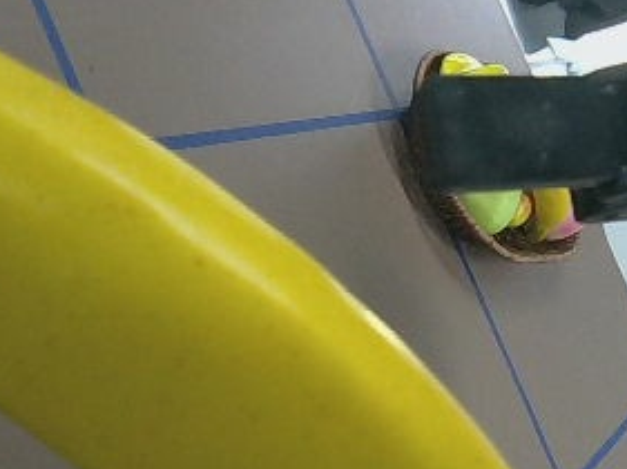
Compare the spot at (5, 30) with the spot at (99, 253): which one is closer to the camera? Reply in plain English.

The spot at (99, 253) is in front.

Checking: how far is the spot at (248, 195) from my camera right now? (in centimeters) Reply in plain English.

The camera is 76.8 cm from the spot at (248, 195).

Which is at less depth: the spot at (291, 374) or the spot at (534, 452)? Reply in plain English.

The nearer one is the spot at (291, 374).

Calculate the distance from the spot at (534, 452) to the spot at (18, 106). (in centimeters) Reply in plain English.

90.4 cm

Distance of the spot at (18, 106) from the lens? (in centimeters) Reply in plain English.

Around 10.9 cm.

